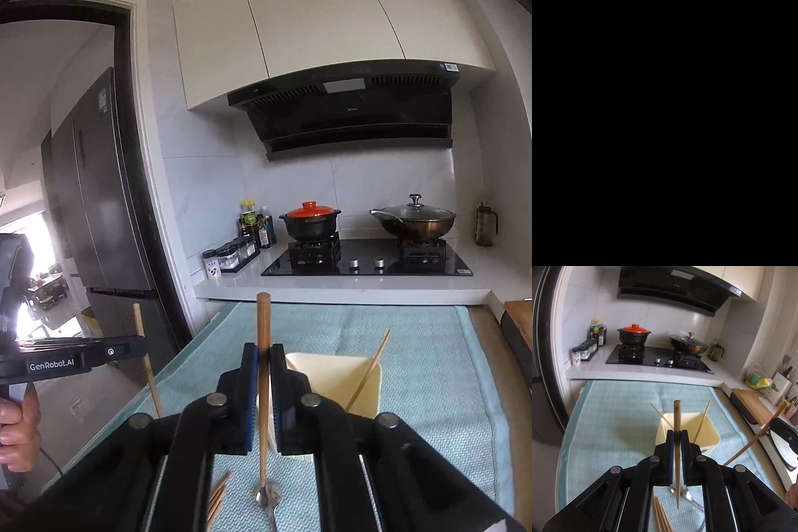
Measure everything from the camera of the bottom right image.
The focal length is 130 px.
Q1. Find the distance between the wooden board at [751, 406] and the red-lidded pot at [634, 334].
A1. 33.6 inches.

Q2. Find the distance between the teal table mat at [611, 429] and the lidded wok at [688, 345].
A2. 27.6 inches.

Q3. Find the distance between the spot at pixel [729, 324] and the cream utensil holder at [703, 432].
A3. 46.2 inches.

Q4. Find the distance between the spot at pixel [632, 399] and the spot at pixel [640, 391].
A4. 3.2 inches.

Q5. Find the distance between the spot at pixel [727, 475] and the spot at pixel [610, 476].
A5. 2.9 inches.

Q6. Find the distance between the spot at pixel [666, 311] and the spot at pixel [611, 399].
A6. 36.6 inches.

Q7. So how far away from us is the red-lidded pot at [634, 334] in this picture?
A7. 29.5 inches.

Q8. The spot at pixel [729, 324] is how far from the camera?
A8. 39.0 inches.

